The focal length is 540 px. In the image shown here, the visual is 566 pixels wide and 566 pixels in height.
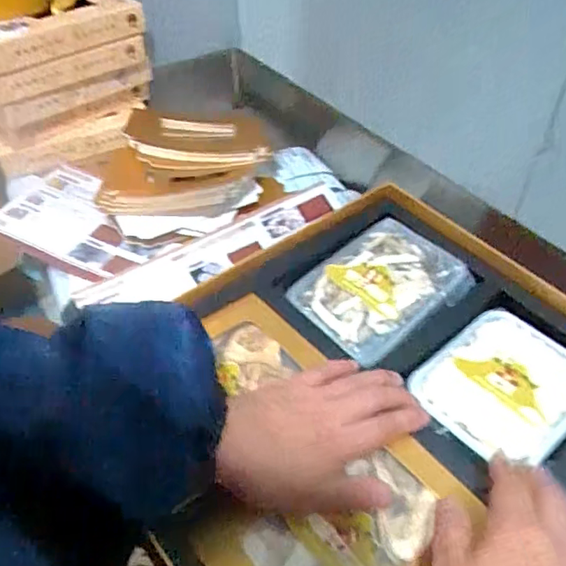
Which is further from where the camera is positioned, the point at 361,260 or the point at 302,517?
the point at 361,260

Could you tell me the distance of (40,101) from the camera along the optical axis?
2.577 ft

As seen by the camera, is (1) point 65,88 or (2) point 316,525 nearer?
(2) point 316,525

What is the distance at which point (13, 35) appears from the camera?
0.704 m

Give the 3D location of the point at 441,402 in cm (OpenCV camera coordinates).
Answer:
(13.4, 10.1, 45.6)

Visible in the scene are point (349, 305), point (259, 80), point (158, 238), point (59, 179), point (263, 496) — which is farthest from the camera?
point (259, 80)

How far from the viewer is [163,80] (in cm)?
92.3

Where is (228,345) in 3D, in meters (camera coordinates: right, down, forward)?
(-0.048, 0.055, 0.472)

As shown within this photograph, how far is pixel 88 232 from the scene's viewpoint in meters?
0.757

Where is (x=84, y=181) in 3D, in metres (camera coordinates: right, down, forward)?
(-0.307, -0.157, 0.835)

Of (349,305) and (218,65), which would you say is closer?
(349,305)

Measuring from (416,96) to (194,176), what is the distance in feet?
2.242

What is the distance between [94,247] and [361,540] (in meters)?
0.538

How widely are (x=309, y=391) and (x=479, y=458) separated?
14.6cm

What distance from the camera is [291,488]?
1.144ft

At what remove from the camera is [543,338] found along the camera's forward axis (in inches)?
19.85

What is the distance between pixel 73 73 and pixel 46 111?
0.069 metres

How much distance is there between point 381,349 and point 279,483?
191mm

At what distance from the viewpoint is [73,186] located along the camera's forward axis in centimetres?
82.9

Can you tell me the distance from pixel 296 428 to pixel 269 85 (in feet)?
2.456

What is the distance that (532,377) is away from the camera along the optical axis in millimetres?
469

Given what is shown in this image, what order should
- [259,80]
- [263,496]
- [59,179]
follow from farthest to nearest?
[259,80] > [59,179] > [263,496]

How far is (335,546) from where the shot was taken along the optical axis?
360mm
